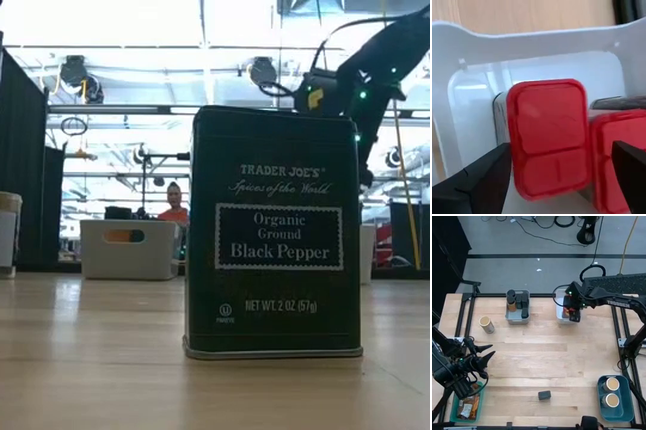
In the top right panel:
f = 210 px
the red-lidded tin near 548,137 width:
4.5 cm.
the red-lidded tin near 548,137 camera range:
10.8 cm.
